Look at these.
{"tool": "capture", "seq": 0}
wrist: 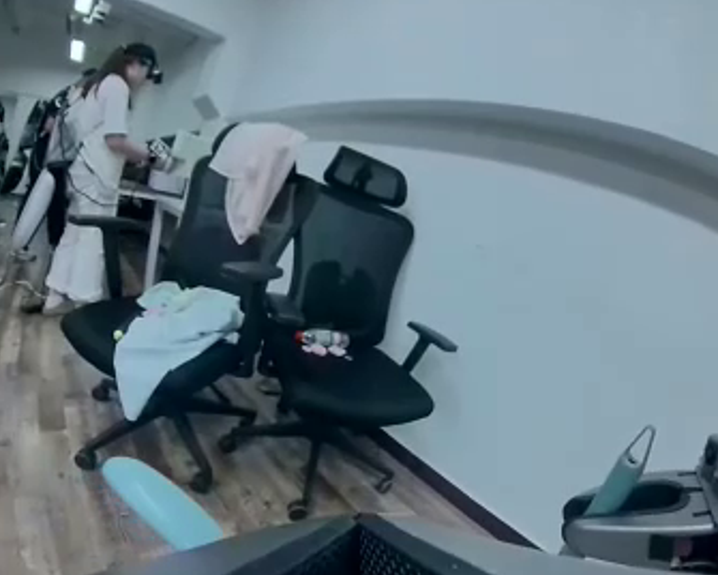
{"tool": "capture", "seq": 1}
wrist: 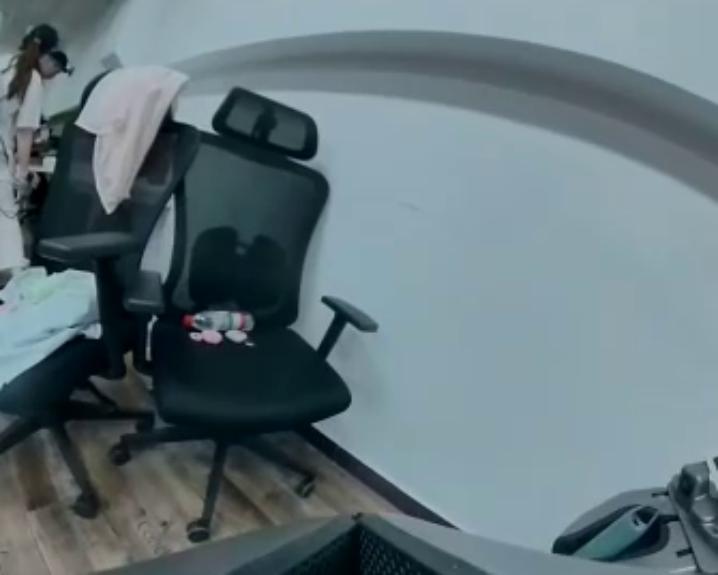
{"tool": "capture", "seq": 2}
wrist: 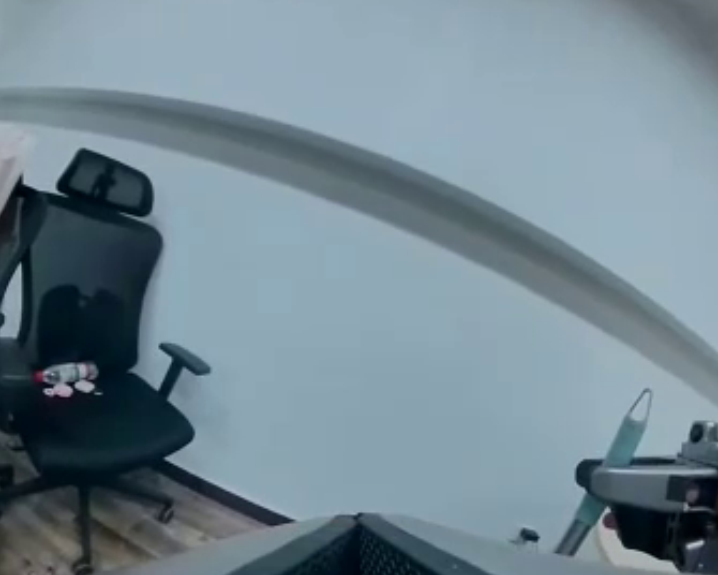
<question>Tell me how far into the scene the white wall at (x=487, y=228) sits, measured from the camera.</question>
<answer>~1154mm</answer>
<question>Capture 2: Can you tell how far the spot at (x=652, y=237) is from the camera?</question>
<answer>~980mm</answer>
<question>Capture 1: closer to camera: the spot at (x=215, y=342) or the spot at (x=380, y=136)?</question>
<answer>the spot at (x=215, y=342)</answer>
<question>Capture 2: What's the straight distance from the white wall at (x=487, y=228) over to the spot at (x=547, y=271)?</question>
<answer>~281mm</answer>
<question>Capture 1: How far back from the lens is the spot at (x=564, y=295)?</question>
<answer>~795mm</answer>
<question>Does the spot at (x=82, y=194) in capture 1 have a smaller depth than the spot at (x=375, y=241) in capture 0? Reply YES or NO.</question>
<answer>YES</answer>
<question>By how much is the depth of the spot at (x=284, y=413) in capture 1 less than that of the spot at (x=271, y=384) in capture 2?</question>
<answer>441mm</answer>
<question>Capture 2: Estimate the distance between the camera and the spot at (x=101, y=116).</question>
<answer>~1259mm</answer>
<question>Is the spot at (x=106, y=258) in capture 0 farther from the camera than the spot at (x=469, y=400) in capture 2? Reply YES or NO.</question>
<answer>NO</answer>
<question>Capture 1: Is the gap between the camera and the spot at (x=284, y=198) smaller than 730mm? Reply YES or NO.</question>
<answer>NO</answer>
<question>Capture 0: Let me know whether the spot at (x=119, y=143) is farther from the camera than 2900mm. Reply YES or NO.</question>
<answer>NO</answer>
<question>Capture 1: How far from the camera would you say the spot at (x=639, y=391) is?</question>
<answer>~672mm</answer>
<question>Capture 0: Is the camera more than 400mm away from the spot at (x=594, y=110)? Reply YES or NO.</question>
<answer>YES</answer>
